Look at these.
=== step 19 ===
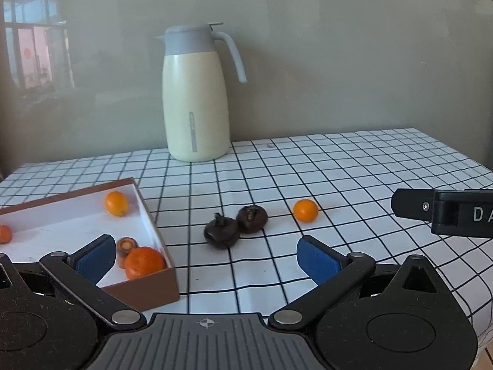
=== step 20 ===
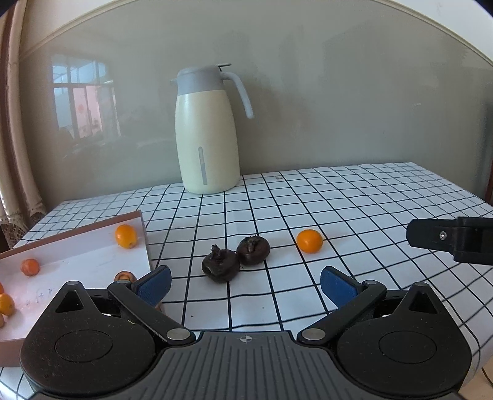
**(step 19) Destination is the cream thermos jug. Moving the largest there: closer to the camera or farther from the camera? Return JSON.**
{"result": "farther"}

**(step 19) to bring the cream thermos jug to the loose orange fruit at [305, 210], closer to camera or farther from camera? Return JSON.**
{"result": "closer"}

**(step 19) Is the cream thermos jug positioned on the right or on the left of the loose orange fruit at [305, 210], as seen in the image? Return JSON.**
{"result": "left"}

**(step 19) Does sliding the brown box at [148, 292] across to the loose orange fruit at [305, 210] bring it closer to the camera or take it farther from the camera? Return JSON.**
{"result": "farther"}

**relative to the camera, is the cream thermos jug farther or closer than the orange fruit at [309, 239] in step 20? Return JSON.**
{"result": "farther"}

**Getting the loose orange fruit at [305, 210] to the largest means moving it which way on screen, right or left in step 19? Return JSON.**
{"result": "left"}

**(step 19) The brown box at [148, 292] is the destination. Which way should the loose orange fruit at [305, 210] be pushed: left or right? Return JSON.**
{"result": "left"}

